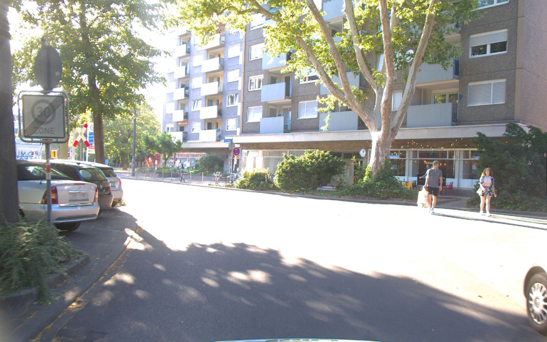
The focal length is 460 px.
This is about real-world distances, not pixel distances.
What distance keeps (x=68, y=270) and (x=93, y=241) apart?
3057 millimetres

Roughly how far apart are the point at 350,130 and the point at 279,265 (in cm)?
2622

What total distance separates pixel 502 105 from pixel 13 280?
27167mm

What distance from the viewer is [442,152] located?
3482cm

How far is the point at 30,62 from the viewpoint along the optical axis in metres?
17.2

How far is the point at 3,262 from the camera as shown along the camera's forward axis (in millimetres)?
5569

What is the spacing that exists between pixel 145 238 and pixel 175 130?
55.5 meters

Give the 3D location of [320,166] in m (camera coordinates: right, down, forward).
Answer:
(2.43, -0.08, 26.43)

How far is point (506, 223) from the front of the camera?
13.9 m

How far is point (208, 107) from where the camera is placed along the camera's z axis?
56.6m

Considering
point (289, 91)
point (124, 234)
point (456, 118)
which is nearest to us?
point (124, 234)

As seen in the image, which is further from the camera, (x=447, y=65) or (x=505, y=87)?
(x=505, y=87)

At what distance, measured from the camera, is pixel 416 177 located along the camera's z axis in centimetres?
3052

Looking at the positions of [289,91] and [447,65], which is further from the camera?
[289,91]

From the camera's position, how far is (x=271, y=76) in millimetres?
42057

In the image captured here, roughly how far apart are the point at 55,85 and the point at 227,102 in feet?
132

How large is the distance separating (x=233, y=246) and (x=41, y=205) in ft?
11.6

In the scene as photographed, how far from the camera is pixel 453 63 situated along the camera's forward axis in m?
28.1

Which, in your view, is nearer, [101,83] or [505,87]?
[101,83]

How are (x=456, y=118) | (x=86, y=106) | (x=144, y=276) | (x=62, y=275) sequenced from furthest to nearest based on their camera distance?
(x=456, y=118) > (x=86, y=106) > (x=144, y=276) > (x=62, y=275)

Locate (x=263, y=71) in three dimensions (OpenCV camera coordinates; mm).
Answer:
(-1342, -8372, 42006)

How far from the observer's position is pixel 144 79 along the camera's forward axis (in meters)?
17.1

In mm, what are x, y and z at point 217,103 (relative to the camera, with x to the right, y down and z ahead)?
(-7786, -7970, 59190)
